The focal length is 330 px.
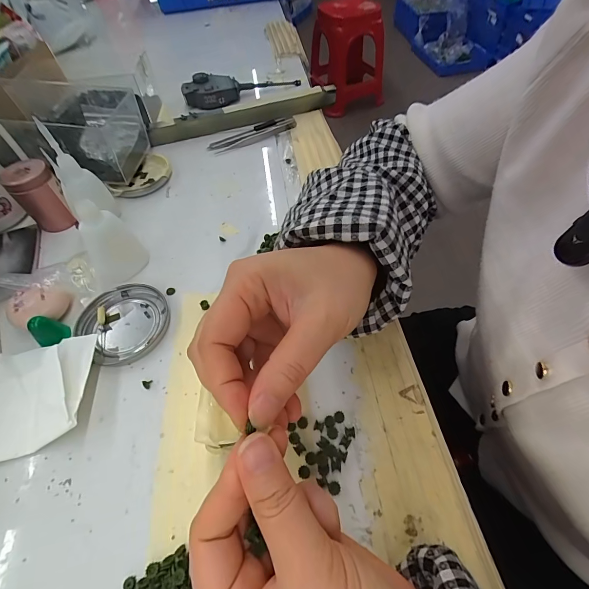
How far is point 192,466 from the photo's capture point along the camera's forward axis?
0.225m

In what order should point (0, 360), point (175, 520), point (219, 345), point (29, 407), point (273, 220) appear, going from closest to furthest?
1. point (219, 345)
2. point (175, 520)
3. point (29, 407)
4. point (0, 360)
5. point (273, 220)

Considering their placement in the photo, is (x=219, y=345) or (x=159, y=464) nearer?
(x=219, y=345)

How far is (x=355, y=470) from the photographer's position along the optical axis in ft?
0.714

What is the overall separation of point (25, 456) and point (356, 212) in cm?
28.2

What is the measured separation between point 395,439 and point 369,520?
53 mm

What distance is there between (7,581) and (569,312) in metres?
0.368

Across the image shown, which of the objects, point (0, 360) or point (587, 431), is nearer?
point (587, 431)

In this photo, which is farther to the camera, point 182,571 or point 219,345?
point 182,571

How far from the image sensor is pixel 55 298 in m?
0.289

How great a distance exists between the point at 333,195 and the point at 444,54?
270.8cm

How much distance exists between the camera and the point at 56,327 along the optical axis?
0.280 metres

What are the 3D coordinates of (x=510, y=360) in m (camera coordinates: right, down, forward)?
(0.150, 0.046, 0.226)

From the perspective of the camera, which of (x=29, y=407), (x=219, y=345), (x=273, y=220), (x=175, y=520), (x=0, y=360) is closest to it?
(x=219, y=345)

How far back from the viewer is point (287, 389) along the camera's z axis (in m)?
0.149

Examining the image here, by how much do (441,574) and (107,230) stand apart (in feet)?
1.073

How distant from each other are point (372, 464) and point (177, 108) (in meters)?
0.642

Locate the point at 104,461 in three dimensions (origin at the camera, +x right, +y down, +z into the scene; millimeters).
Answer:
(-134, 118, 229)

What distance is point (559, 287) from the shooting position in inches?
7.72

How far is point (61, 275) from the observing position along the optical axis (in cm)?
29.7

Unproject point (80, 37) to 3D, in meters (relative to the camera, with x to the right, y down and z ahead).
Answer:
(-0.480, -0.576, 0.731)

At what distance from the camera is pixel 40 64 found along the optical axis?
0.499m

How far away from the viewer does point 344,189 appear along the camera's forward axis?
219 mm
